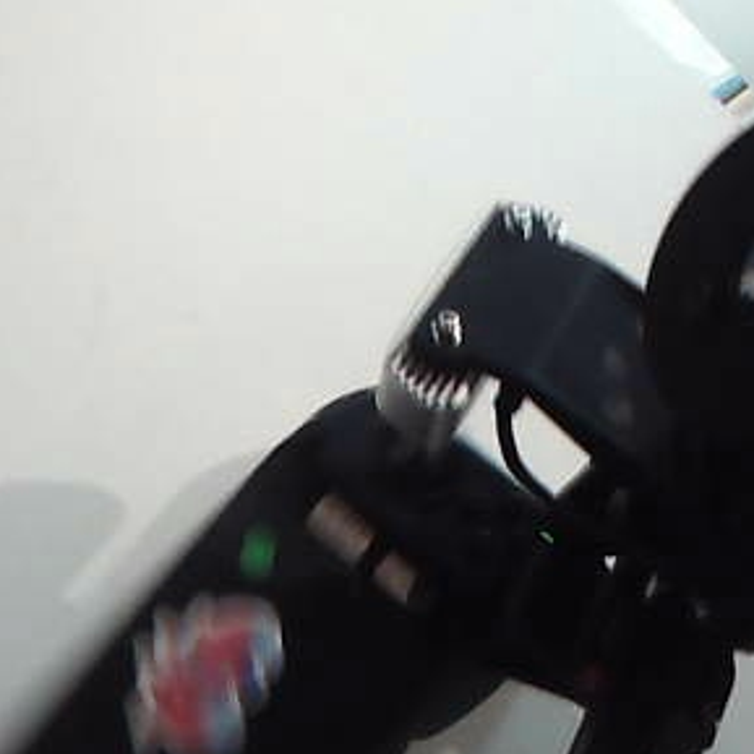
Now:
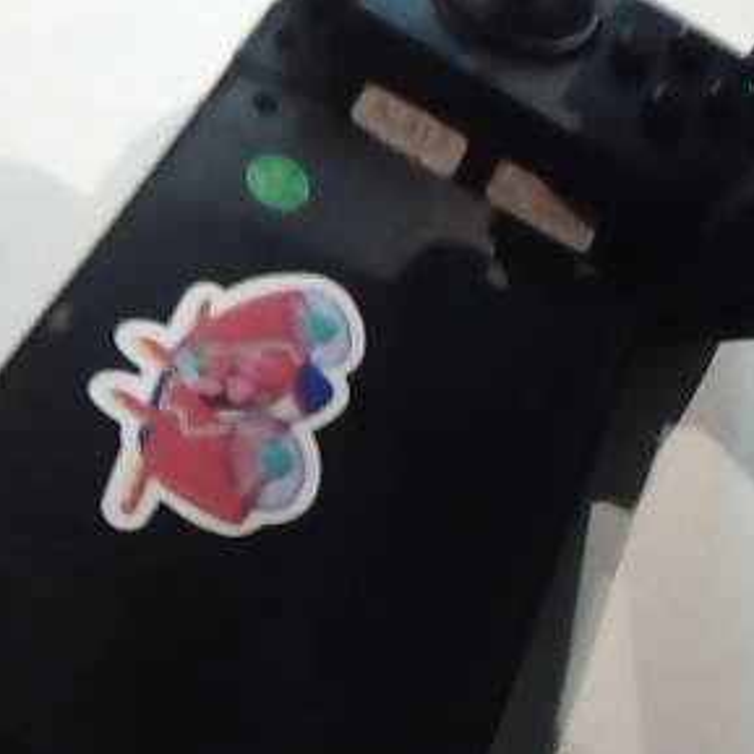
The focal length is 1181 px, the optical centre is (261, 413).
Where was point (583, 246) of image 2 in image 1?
[423, 613]
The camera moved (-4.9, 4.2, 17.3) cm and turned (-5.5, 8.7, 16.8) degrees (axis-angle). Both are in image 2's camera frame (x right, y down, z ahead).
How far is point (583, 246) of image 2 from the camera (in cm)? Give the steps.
Match in image 1: (423, 613)
Lens distortion: small
Corrected for the turn = (423, 613) rotated by (5.5, -8.7, -16.8) degrees = (278, 469)
Parallax in x = 278 - 583 = -305 px
Pixels from centre = 278 - 261 = 17 px
Depth = (focal length * move right - pixels from centre * move ahead) / parallax = (1181 * (-4.9) - 17 * 17.3) / (-305) = (-5786.9 - 294.1) / (-305) = -6081 / (-305) = 19.9 cm
